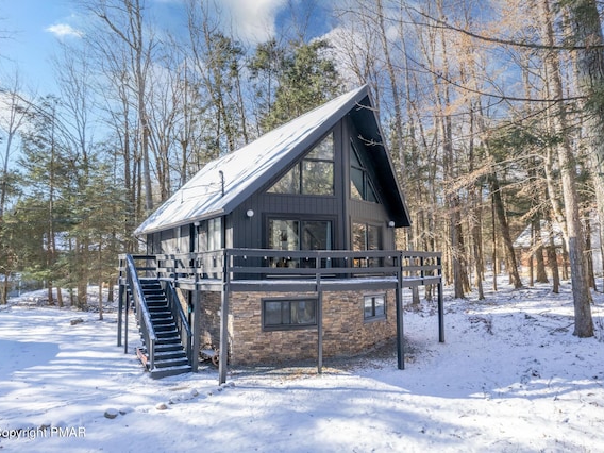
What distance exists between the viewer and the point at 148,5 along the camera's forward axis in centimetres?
2229

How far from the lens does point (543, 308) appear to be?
15.7 meters

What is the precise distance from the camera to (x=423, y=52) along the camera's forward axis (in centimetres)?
1935

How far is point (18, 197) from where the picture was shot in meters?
24.0

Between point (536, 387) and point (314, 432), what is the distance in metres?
5.18

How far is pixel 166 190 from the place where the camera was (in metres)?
26.5

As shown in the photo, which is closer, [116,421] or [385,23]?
[116,421]

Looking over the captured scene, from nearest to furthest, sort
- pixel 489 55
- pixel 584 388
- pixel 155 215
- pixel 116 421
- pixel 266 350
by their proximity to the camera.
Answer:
pixel 116 421
pixel 584 388
pixel 266 350
pixel 489 55
pixel 155 215

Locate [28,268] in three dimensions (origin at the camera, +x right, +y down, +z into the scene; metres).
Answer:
(-16.18, 2.48, 22.23)

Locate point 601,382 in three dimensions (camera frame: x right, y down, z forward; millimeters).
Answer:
(6335, 3301, 8349)

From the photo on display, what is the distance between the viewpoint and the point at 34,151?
23.8 metres

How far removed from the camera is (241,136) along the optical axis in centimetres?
2652

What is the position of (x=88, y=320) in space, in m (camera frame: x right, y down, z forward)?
(-10.31, 4.55, 18.27)

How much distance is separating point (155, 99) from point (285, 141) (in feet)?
57.5

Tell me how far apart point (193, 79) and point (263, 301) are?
2093 centimetres

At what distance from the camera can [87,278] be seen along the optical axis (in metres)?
19.2

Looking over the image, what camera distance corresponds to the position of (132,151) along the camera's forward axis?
1063 inches

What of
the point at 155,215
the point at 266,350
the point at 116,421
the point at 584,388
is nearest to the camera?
the point at 116,421

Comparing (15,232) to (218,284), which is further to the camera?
(15,232)

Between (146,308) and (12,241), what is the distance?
17486mm

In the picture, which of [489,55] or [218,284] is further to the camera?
[489,55]

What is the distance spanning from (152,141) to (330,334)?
797 inches

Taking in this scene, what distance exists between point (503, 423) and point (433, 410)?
1.15 metres
